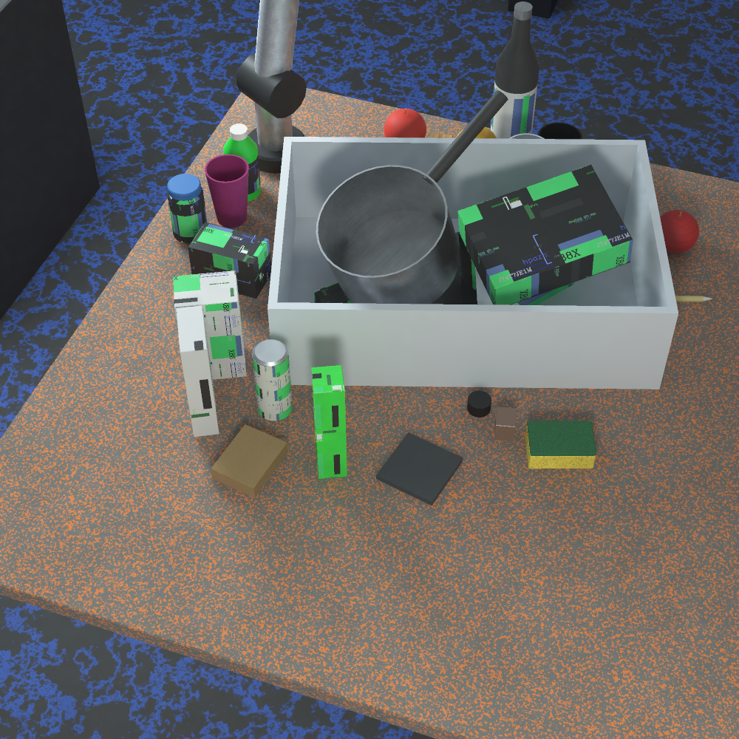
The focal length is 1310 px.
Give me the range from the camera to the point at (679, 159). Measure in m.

Measured from the camera, the point at (679, 159) is 3.79 m away.

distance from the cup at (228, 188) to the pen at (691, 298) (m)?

As the crow flies, the cup at (228, 188) to the pen at (691, 298) is 0.79 m.

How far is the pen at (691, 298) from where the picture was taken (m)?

In camera coordinates, the pen at (691, 298) has a depth of 2.15 m.

